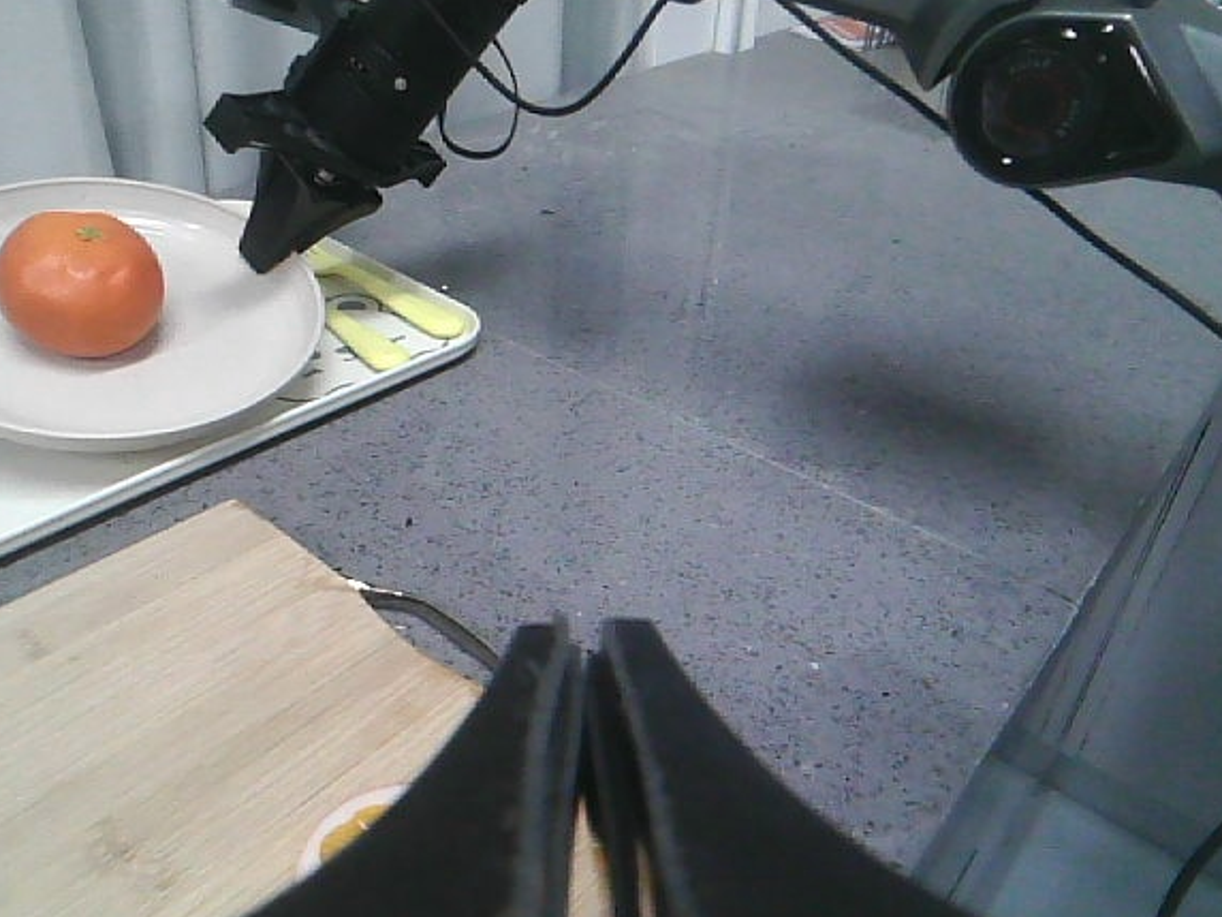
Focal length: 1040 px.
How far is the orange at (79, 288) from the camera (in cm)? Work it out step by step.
Physical size ≈ 7.1 cm
Edges: (79, 212), (79, 355)
Size in pixels = 355 - 212 = 143 px
Depth = focal length · physical size / size in pixels = 1040 · 7.1 / 143 = 51.6 cm
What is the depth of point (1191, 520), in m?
1.08
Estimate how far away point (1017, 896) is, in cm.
125.9
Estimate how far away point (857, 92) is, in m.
1.09
